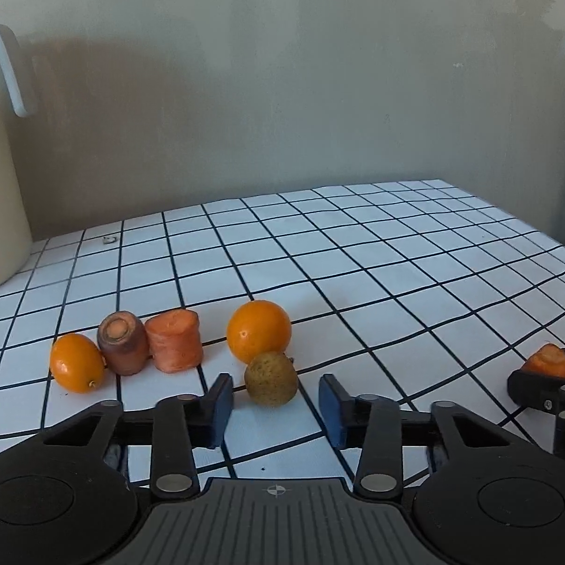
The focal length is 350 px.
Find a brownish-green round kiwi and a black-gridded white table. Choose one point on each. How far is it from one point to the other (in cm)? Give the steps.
Brownish-green round kiwi: at (271, 378), depth: about 15.5 cm
Black-gridded white table: at (370, 274), depth: about 27.1 cm
Offset in the image plane: about 9.4 cm
Depth offset = 27.1 - 15.5 = 11.6 cm
Distance = sqrt(offset in the image plane^2 + depth offset^2) = sqrt(9.4^2 + 11.6^2) = 14.9 cm
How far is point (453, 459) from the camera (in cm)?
6.4
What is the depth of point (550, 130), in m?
0.564
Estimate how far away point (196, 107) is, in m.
0.354
